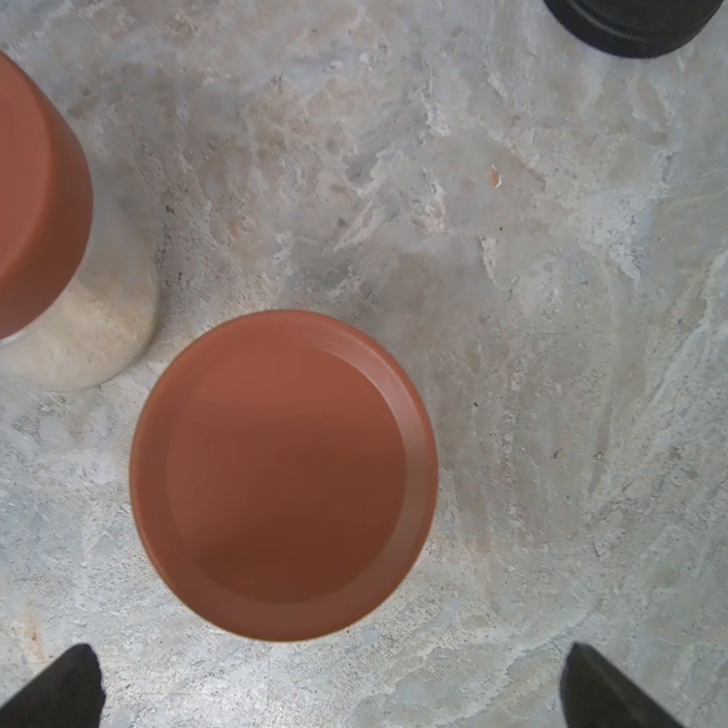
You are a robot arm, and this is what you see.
Query: How much more must the gripper move forward for its fingers to be level with the black stand at (635,1)?
Result: Approx. 25.9 centimetres.
Query: Give me the in-plane correction for aiming the gripper at the black stand at (635,1).
Result: Right 16.8 centimetres, up 15.3 centimetres.
